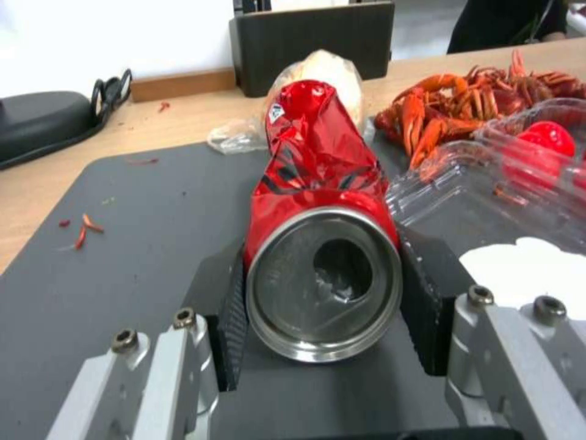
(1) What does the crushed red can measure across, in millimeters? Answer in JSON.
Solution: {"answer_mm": 52}
